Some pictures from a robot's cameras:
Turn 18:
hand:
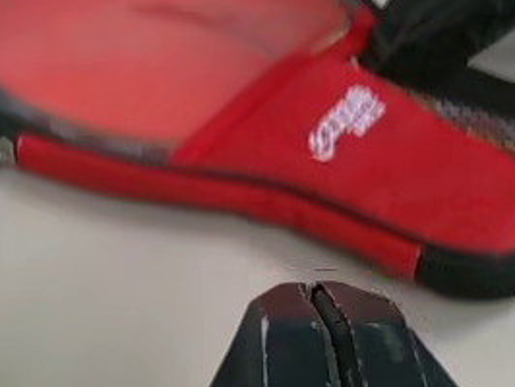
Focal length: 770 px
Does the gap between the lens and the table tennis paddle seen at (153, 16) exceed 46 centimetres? no
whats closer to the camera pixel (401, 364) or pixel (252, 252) pixel (401, 364)
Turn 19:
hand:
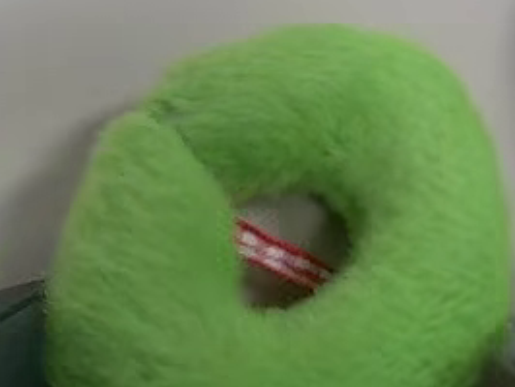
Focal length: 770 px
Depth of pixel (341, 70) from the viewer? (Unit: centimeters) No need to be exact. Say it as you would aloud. ten centimetres
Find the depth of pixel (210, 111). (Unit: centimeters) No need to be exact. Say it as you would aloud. ten centimetres
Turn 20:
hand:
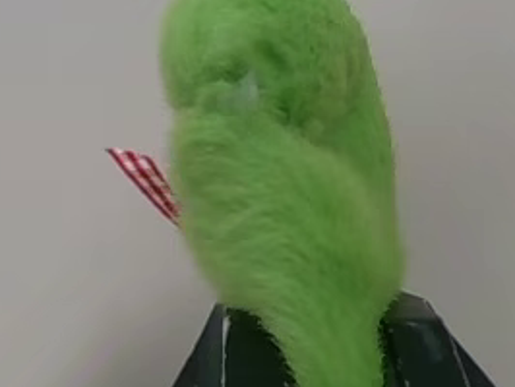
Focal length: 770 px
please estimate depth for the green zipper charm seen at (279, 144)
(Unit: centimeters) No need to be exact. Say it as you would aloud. eight centimetres
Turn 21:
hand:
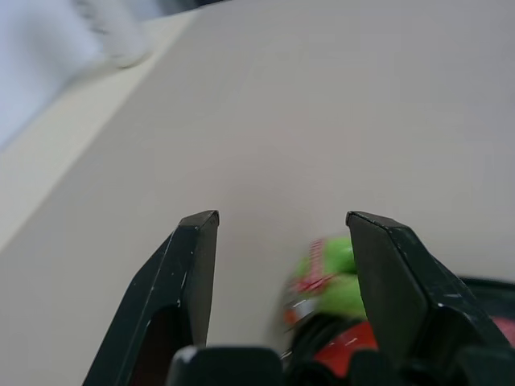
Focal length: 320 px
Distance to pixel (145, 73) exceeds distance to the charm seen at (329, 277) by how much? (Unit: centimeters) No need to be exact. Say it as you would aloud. thirty-three centimetres
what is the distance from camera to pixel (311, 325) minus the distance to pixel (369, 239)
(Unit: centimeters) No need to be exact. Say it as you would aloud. seven centimetres
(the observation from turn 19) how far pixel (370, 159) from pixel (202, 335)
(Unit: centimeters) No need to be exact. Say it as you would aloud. three centimetres
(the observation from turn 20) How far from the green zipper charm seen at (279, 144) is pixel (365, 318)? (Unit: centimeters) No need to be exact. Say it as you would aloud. two centimetres
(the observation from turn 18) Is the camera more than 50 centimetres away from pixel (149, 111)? no
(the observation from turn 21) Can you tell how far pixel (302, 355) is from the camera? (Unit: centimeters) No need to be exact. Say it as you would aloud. fifteen centimetres
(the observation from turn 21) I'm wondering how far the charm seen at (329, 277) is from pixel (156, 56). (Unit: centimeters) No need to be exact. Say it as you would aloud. forty-nine centimetres
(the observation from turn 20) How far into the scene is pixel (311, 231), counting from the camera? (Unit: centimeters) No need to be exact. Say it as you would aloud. eight centimetres
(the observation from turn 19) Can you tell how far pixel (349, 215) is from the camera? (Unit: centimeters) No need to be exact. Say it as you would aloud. ten centimetres
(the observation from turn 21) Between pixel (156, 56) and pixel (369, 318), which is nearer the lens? pixel (369, 318)
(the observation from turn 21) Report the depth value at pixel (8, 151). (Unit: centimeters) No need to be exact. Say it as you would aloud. forty-five centimetres
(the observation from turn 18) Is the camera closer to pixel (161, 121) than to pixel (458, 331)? no
